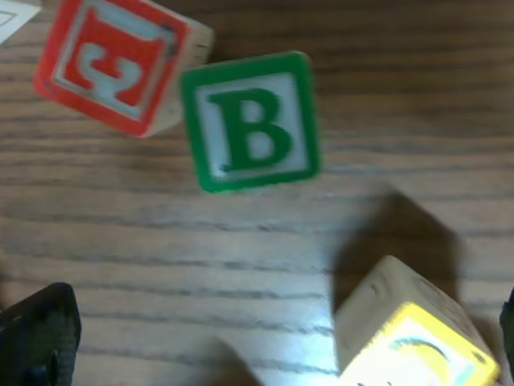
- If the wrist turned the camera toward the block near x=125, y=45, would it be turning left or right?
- left
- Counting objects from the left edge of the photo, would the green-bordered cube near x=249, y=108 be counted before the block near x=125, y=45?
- no
